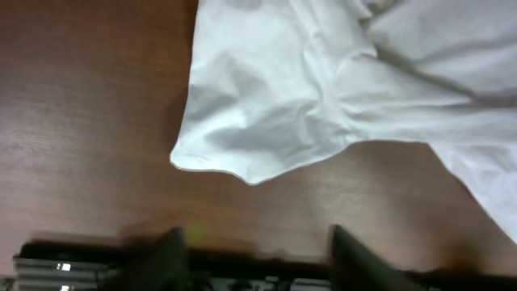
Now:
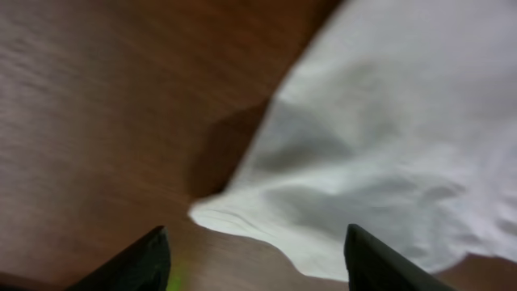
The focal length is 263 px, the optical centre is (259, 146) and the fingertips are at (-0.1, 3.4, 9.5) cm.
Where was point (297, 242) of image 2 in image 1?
[235, 161]
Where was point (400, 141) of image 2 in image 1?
[263, 85]
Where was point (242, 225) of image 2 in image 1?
[202, 160]
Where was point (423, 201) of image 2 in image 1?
[298, 116]
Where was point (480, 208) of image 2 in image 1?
[334, 110]
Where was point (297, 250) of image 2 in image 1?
[238, 168]
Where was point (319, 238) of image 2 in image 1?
[242, 153]
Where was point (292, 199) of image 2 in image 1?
[221, 136]
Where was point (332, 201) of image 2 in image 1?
[246, 131]
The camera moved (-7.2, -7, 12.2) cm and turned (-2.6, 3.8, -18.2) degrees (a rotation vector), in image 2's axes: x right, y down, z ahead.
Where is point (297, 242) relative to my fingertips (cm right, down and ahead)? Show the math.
Same point in image 1: (235, 161)
Lens distortion: small
Corrected for the turn = (235, 161) rotated by (2.6, -3.8, 18.2) degrees = (216, 138)
Disparity in y = 138 - 242 = -104 px
Pixels from centre = 138 - 146 = -8 px
Depth = (focal length * move down - pixels from centre * move ahead) / disparity = (263 * (-7) - (-8) * 12.2) / (-104) = (-1841 - (-97.6)) / (-104) = -1743.4 / (-104) = 16.8 cm
Right of the camera = (x - centre x) * depth / focal length = (297 - 259) * 16.8 / 263 = 2.4 cm
Down from the camera = (y - centre y) * depth / focal length = (242 - 146) * 16.8 / 263 = 6.1 cm
Offset = (right, down, depth) - fingertips = (2.4, 6.1, 16.8) - (-0.1, 3.4, 9.5) = (2.5, 2.7, 7.3) cm
Would the fingertips close on that exact spot? no
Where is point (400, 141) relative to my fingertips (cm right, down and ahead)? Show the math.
Same point in image 1: (263, 85)
Lens distortion: small
Corrected for the turn = (263, 85) rotated by (2.6, -3.8, 18.2) degrees = (267, 74)
Disparity in x = 267 - 400 = -133 px
Pixels from centre = 267 - 259 = 8 px
Depth = (focal length * move right - pixels from centre * move ahead) / disparity = (263 * (-7.2) - 8 * 12.2) / (-133) = (-1893.6 - 97.6) / (-133) = -1991.2 / (-133) = 15.0 cm
Right of the camera = (x - centre x) * depth / focal length = (400 - 259) * 15.0 / 263 = 8.0 cm
Down from the camera = (y - centre y) * depth / focal length = (141 - 146) * 15.0 / 263 = -0.3 cm
Offset = (right, down, depth) - fingertips = (8.0, -0.3, 15.0) - (-0.1, 3.4, 9.5) = (8.1, -3.7, 5.5) cm
Would the fingertips close on that exact spot? no
